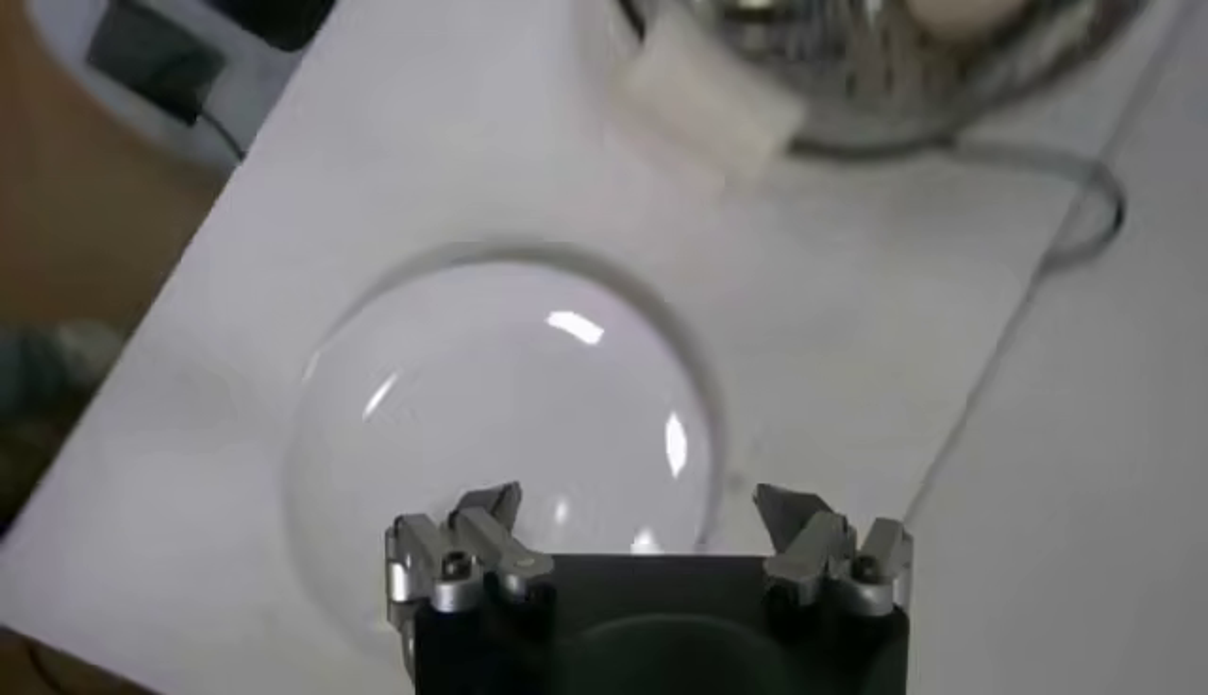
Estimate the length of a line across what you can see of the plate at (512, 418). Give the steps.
True size ≈ 29.5 cm
Edge pixels: (290, 478), (687, 380)
Apparent size = √((687 − 290)² + (478 − 380)²) = 409 px
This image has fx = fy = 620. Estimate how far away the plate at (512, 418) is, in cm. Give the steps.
Distance = focal length × true size ÷ apparent size = 620 × 29.5 ÷ 409 = 44.7 cm
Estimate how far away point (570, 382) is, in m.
0.47
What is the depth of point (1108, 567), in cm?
55.3
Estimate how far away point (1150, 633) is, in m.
0.56
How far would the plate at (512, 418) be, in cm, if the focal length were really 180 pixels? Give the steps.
Distance = focal length × true size ÷ apparent size = 180 × 29.5 ÷ 409 = 13.0 cm
